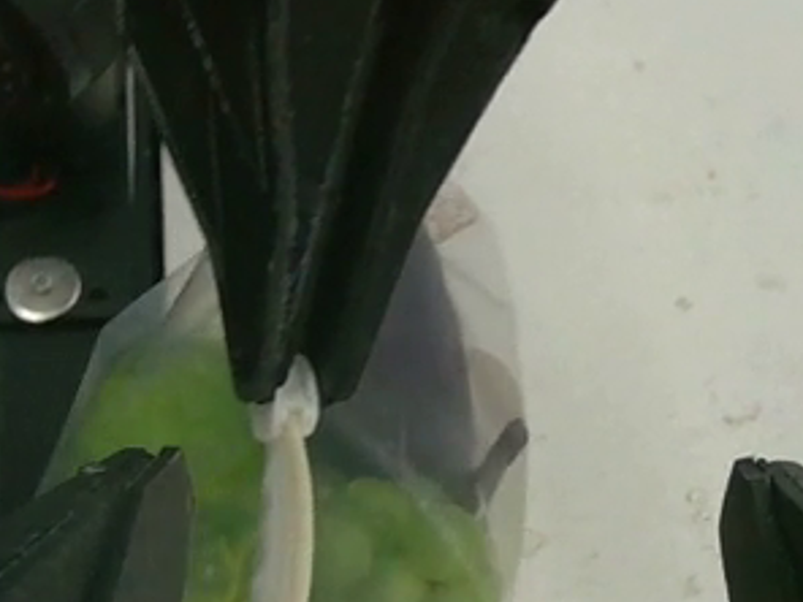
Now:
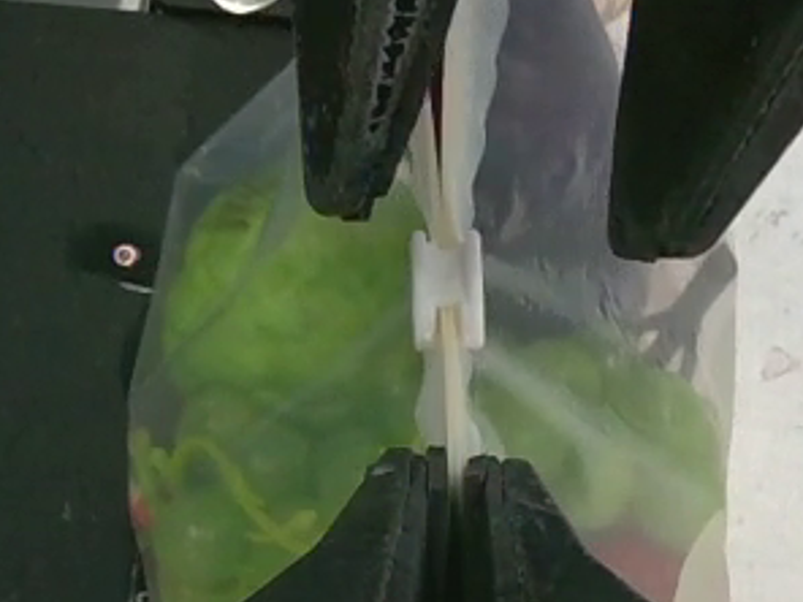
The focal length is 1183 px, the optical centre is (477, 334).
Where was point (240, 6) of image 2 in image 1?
[40, 315]
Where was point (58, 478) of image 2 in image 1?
out of view
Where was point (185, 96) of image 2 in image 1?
[0, 394]
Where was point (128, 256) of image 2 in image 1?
out of view
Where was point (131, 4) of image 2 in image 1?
out of view
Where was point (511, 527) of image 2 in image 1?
on the gripper
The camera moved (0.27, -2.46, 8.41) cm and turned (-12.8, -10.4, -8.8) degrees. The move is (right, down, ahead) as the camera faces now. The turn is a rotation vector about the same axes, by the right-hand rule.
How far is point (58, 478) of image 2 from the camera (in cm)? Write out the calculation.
Same point in image 1: out of view, so can't triangulate
Depth by eye ≈ 38.2 cm
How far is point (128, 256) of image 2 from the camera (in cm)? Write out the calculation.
Same point in image 1: out of view, so can't triangulate
Depth by eye ≈ 39.2 cm
